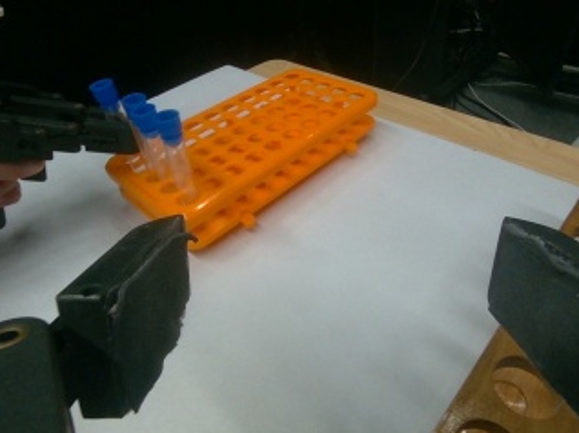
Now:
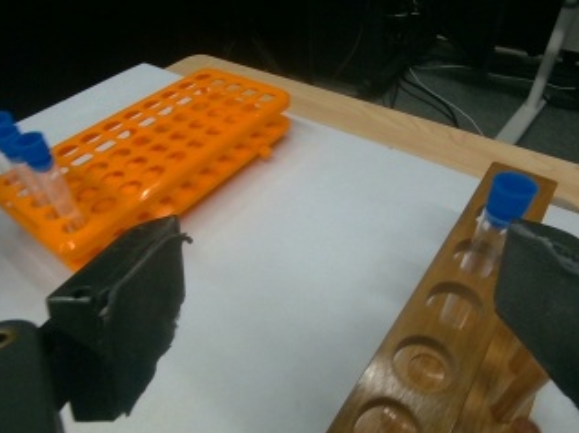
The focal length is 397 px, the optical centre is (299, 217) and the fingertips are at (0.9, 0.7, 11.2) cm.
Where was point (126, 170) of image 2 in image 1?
[227, 155]
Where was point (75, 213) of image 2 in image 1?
[188, 189]
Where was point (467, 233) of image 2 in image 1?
out of view
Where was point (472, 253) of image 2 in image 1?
out of view
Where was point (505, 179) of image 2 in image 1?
out of view
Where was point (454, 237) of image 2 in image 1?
[572, 222]
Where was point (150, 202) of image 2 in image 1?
[249, 186]
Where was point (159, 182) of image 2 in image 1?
[257, 168]
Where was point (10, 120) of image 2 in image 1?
[144, 100]
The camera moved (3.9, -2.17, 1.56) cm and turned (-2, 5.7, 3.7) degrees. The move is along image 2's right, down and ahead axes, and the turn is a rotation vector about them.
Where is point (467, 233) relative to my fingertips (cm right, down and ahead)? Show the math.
Same point in image 1: out of view, so can't triangulate
Estimated depth ≈ 19.1 cm
Right of the camera = (x - centre x) · depth / focal length = (467 - 299) · 19.1 / 397 = 8.1 cm
Down from the camera = (y - centre y) · depth / focal length = (233 - 217) · 19.1 / 397 = 0.8 cm
From the fingertips = (right, down, depth) - fingertips = (8.1, 0.8, 19.1) - (0.9, 0.7, 11.2) = (7.2, 0.1, 7.9) cm
Between the fingers? no
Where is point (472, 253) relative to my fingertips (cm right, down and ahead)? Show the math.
Same point in image 1: out of view, so can't triangulate
Estimated depth ≈ 18.0 cm
Right of the camera = (x - centre x) · depth / focal length = (472 - 299) · 18.0 / 397 = 7.8 cm
Down from the camera = (y - centre y) · depth / focal length = (253 - 217) · 18.0 / 397 = 1.6 cm
From the fingertips = (right, down, depth) - fingertips = (7.8, 1.6, 18.0) - (0.9, 0.7, 11.2) = (6.9, 0.9, 6.8) cm
Between the fingers? no
